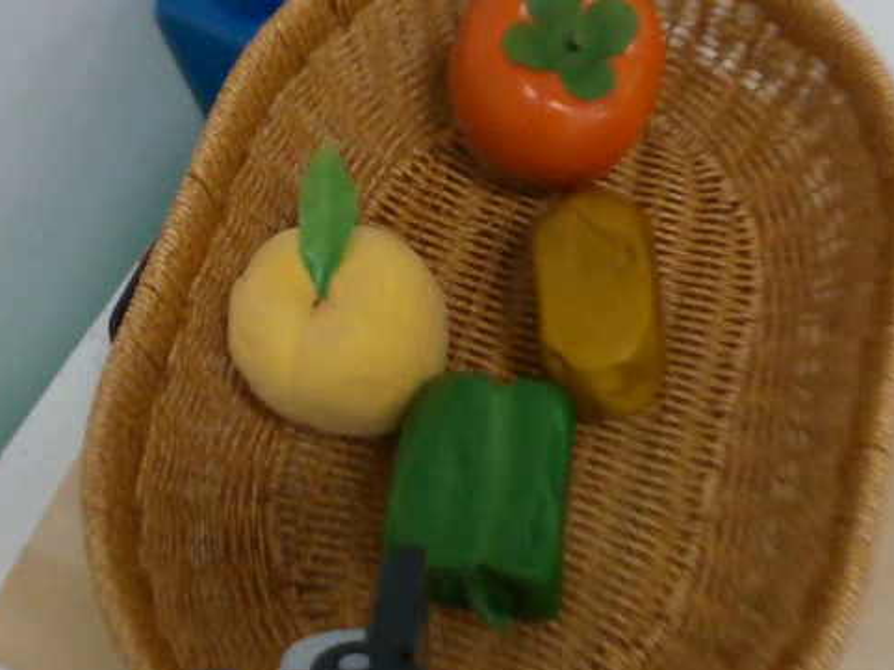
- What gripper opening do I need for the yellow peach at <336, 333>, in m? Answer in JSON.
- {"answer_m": 0.079}
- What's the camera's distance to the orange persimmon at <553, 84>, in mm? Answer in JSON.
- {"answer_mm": 429}
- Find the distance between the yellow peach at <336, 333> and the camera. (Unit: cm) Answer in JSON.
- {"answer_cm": 39.2}
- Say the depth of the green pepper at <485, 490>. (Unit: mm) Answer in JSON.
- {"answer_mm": 375}
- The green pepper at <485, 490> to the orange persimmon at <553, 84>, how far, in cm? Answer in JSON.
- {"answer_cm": 16.4}
